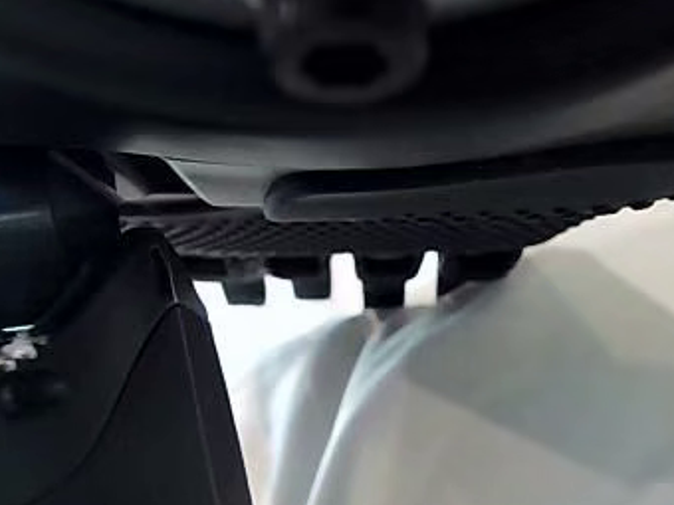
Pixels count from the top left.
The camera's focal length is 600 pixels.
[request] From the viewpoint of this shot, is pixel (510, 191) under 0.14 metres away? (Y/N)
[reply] Y.
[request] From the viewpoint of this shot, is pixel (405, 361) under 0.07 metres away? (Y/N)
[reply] N.
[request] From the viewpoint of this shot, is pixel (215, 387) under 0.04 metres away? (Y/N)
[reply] N.
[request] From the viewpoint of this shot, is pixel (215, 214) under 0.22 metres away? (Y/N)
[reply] Y.
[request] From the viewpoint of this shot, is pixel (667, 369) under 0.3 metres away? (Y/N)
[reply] Y.
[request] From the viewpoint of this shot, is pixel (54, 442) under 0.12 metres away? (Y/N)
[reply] Y.
